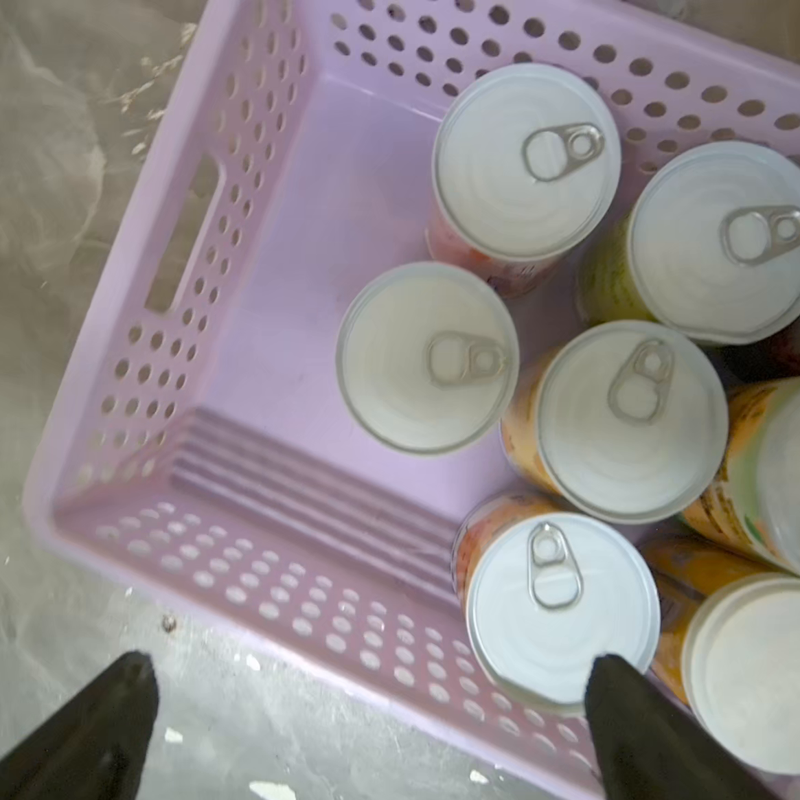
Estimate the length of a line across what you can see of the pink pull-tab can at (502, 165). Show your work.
Real span ≈ 7.5 cm
Edges: (439, 130), (599, 220)
Span in pixels = √((599 − 439)² + (220 − 130)²) = 184 px
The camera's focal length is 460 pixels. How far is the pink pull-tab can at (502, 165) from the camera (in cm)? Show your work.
Distance from the camera = focal length × real span ÷ span in pixels = 460 × 7.5 ÷ 184 = 18.8 cm
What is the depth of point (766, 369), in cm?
21.1
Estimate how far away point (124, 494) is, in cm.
22.7
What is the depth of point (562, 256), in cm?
19.5
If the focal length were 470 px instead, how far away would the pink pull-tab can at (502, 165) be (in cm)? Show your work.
Distance from the camera = focal length × real span ÷ span in pixels = 470 × 7.5 ÷ 184 = 19.2 cm
